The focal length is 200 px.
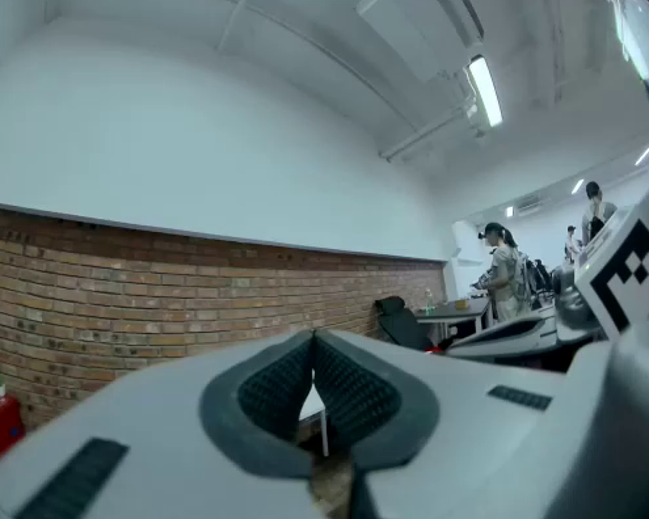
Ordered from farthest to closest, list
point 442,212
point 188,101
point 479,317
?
point 442,212 > point 479,317 > point 188,101

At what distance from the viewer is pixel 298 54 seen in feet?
3.91

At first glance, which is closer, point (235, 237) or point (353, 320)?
point (235, 237)

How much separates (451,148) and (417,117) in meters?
1.11

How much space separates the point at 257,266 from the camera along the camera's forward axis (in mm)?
1138

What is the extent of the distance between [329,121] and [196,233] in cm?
169.3

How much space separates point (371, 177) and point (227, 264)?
1672mm

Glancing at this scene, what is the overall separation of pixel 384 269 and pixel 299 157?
1346 millimetres

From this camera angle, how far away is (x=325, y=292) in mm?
1439

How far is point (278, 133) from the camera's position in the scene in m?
1.24

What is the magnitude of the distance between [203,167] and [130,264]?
2.019 feet

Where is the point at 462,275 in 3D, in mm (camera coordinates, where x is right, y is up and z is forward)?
(2617, -360, 3423)

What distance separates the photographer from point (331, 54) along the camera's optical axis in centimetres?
117.0

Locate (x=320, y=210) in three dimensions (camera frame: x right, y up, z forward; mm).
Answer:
(-26, 349, 1373)

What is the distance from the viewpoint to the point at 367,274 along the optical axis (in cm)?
180.1

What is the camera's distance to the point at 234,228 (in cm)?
94.0

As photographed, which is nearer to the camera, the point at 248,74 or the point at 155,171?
the point at 155,171

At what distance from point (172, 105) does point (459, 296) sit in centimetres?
430.2

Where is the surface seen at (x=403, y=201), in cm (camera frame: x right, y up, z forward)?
(101.3, 72.7, 238.1)

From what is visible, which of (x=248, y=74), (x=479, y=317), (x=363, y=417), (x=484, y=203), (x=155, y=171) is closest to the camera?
(x=363, y=417)

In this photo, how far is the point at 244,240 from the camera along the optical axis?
1.00 metres

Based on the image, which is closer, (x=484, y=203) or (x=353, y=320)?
(x=353, y=320)

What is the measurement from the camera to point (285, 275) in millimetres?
1247
